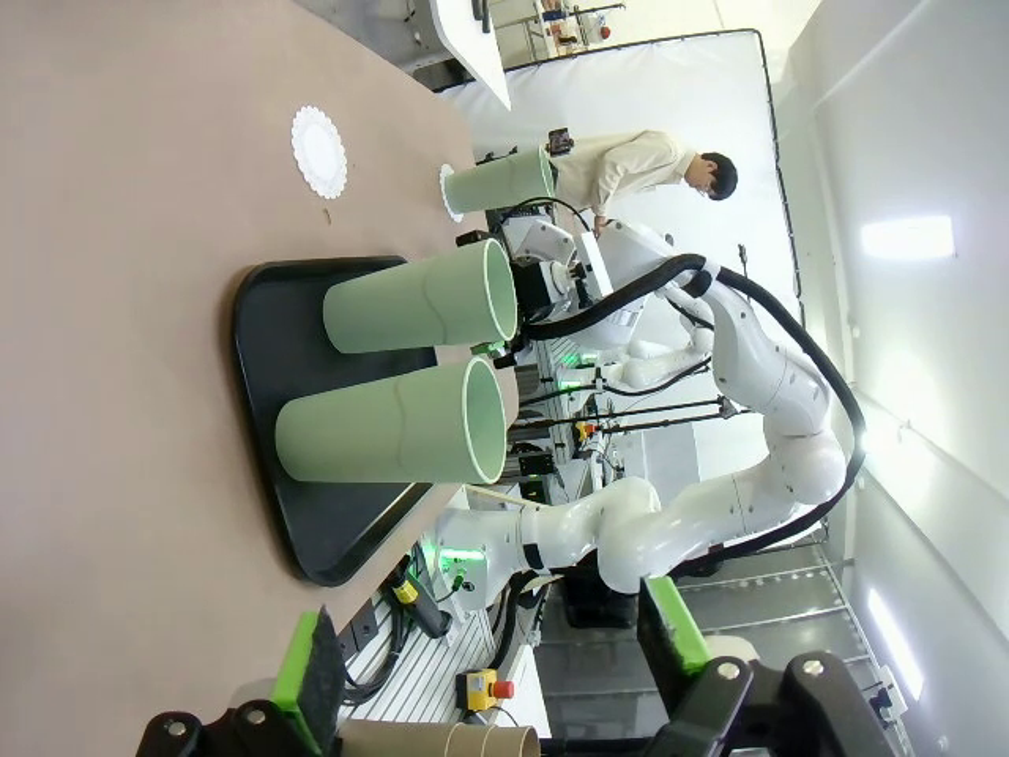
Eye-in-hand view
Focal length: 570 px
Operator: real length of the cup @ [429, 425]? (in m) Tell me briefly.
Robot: Somewhere around 0.167 m.
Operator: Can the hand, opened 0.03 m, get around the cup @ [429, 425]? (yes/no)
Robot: No
